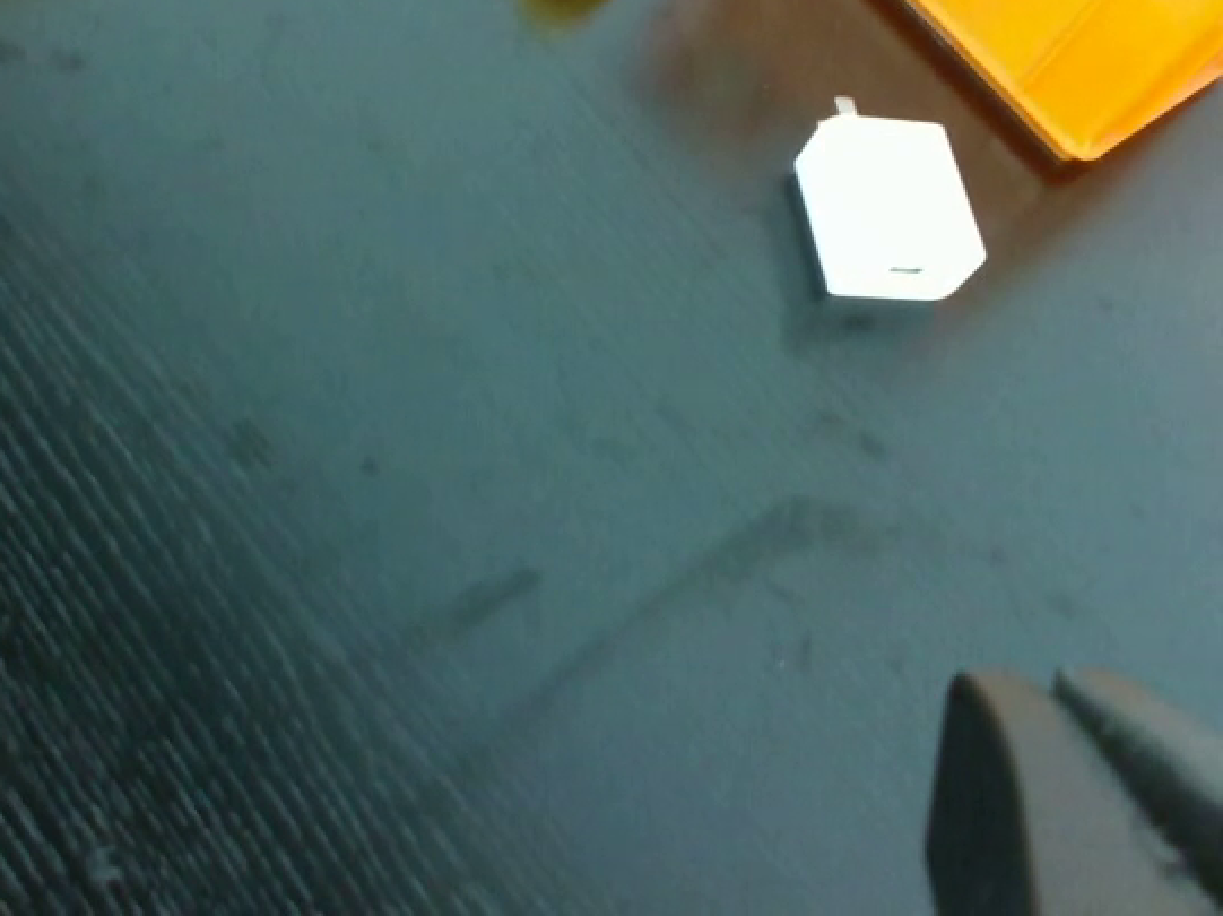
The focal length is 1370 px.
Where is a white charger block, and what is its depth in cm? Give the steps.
Position in the image: (891, 213)
Endpoints: (803, 224), (962, 177)
Apparent size = sqrt((962 - 803)**2 + (224 - 177)**2) = 166 px
Physical size ~ 5.2 cm
Depth = focal length * physical size / apparent size = 1370 * 5.2 / 166 = 42.9 cm
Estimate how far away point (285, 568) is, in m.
0.348
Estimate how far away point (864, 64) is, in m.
0.505
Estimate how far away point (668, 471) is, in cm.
39.4
